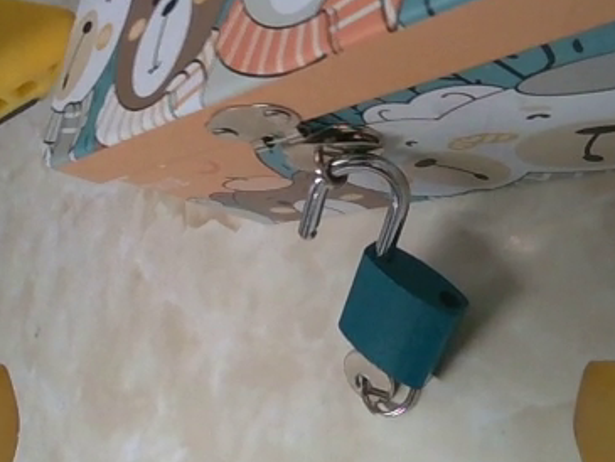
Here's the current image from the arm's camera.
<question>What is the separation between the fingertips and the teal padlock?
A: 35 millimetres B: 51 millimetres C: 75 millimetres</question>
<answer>B</answer>
